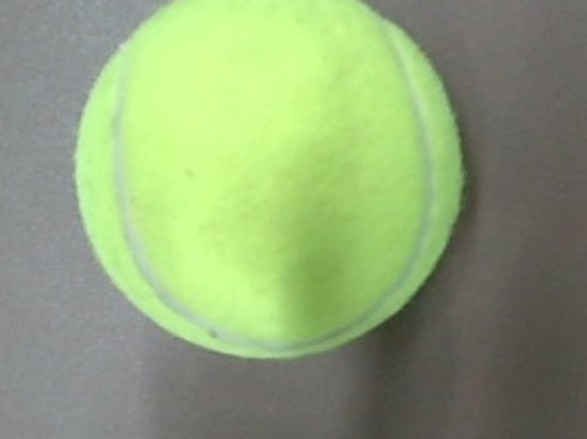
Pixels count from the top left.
- the ball_width: 6.5cm
- range to the ball: 13.3cm
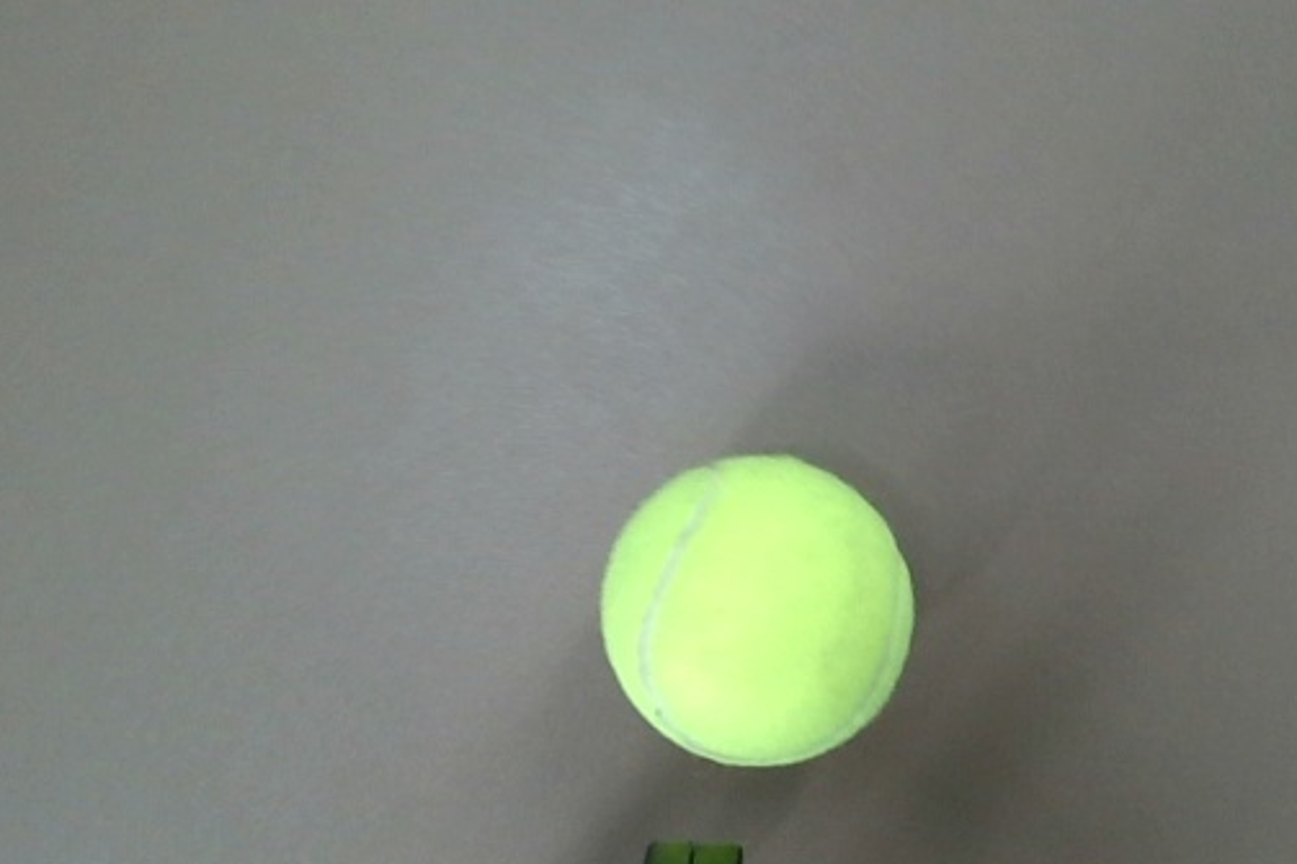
- range to the ball: 17.1cm
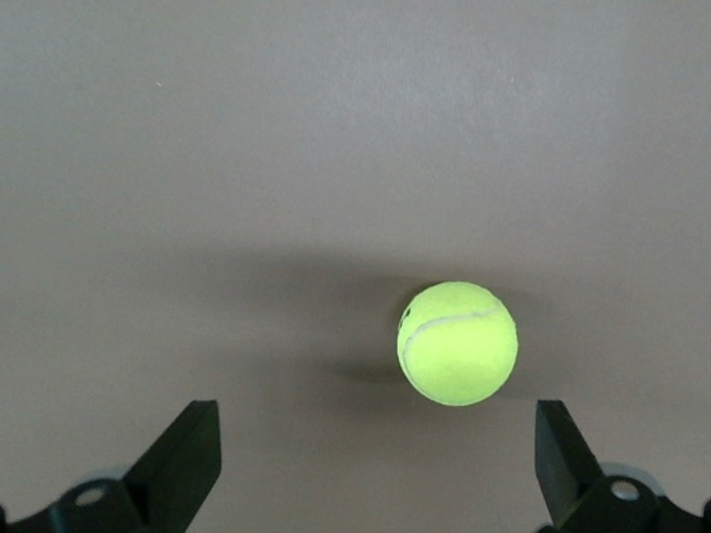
- range to the ball: 25.8cm
